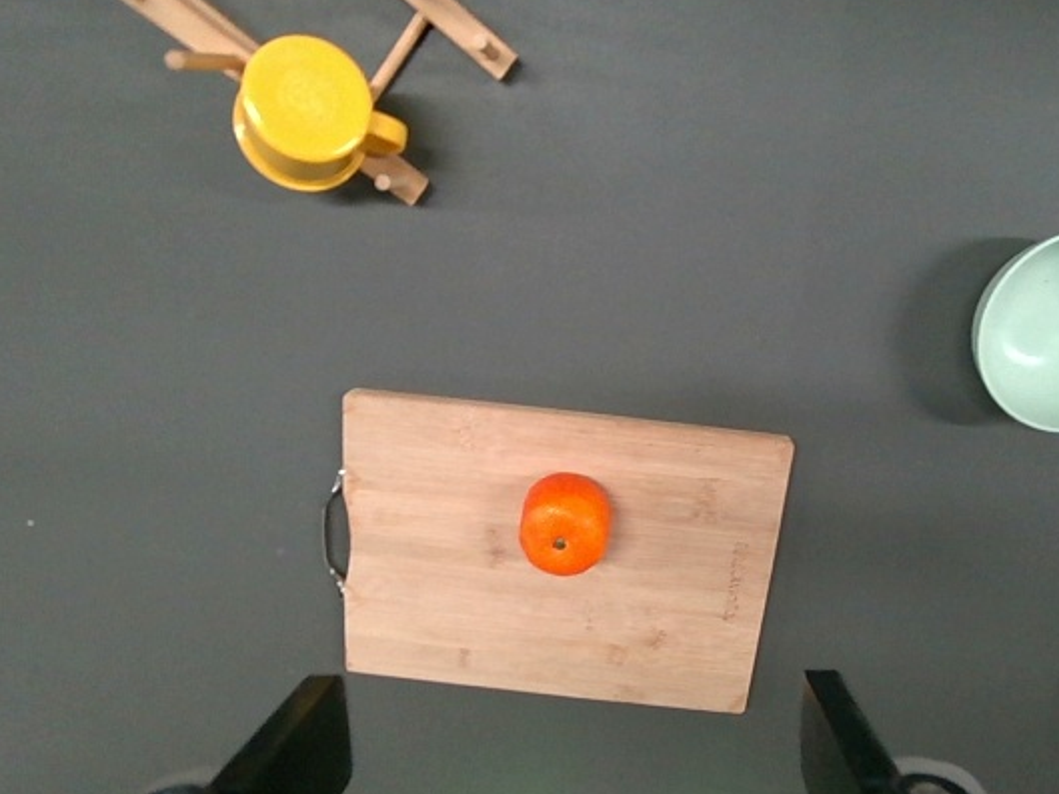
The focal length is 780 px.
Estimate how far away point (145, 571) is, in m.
0.62
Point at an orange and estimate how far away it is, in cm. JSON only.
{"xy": [565, 527], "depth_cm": 53.0}
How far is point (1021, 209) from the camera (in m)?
0.53
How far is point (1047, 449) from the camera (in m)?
0.58
